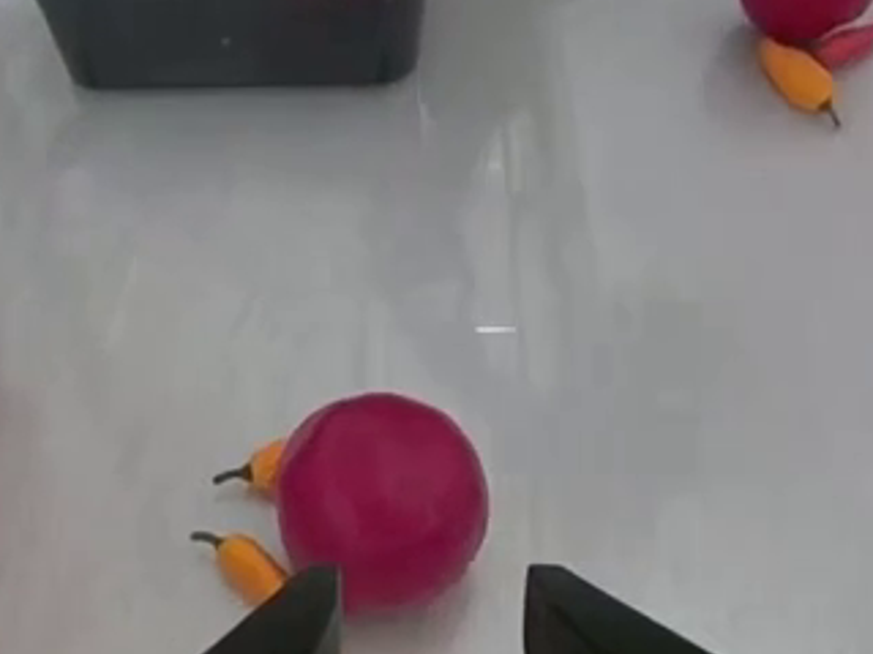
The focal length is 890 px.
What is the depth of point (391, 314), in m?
0.363
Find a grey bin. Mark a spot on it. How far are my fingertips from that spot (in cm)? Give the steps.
Where the fingertips would meet: pixel (445, 598), depth ≈ 10.9 cm
Grey bin: pixel (173, 20), depth ≈ 40.9 cm
Ahead = object depth − fingertip depth = 40.9 − 10.9 = 30.0 cm
Right of the fingertips ≈ -9.7 cm
Down from the fingertips ≈ -21.7 cm
Straight-line distance = √(ahead² + right² + down²) = √(30.0² + (-9.7)² + (-21.7)²) = 38.3 cm
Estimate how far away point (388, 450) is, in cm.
25.8
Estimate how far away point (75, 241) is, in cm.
38.9
